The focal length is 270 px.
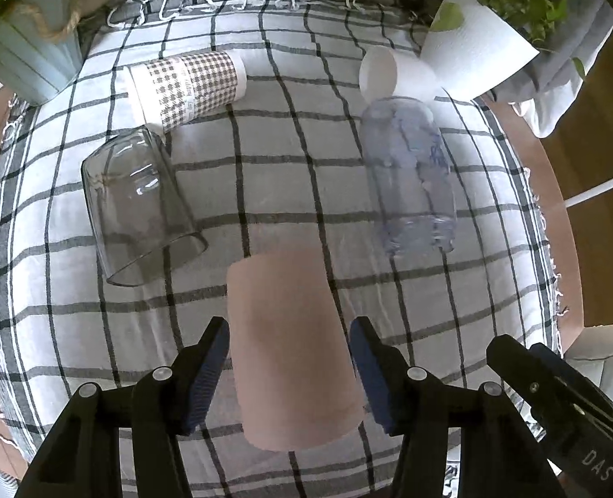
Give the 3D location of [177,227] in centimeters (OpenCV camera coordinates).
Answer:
(-7.0, -1.2, 13.6)

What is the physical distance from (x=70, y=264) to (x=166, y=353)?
112 millimetres

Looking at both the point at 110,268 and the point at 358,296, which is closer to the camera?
the point at 110,268

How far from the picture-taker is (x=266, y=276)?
5.56 inches

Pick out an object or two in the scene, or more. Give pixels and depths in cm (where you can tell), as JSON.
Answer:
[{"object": "white cup", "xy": [386, 74], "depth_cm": 21.2}, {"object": "clear glass", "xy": [139, 206]}, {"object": "white plant pot", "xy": [478, 52]}, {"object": "checked cloth", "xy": [276, 166], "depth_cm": 21.3}, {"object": "houndstooth paper cup", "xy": [188, 85], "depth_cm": 15.9}, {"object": "plain pink cup", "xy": [291, 351]}]

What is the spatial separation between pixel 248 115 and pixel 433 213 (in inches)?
6.89

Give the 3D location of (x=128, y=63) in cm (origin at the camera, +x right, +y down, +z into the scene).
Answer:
(-20.0, -21.8, 20.5)

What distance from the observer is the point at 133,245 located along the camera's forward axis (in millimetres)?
126

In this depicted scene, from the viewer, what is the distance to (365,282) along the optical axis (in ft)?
0.683

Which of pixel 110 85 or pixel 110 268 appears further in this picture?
pixel 110 85

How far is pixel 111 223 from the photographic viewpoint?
126mm

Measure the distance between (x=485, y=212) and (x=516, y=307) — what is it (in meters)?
0.119

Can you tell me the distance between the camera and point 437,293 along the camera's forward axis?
0.728ft

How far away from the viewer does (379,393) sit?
7.5cm

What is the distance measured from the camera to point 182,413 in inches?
2.27

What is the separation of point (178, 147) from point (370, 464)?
0.318 meters

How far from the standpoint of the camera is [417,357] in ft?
0.672

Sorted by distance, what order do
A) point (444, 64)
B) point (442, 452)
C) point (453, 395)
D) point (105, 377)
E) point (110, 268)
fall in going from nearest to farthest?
point (442, 452)
point (453, 395)
point (110, 268)
point (105, 377)
point (444, 64)
